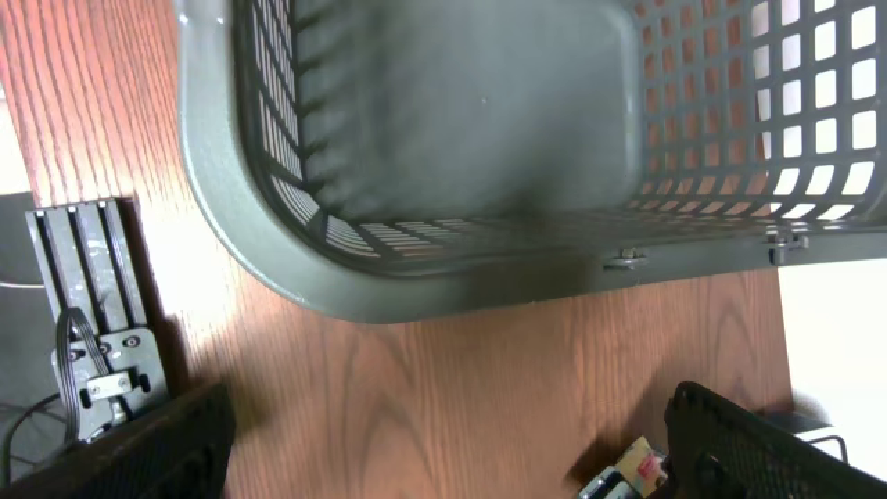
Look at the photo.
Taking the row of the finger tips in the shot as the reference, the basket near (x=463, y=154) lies above it.
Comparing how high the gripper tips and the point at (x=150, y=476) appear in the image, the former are higher.
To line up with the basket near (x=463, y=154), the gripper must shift right.
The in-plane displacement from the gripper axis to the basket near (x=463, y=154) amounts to 16mm right and 36mm down.
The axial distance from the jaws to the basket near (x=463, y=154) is 361mm.
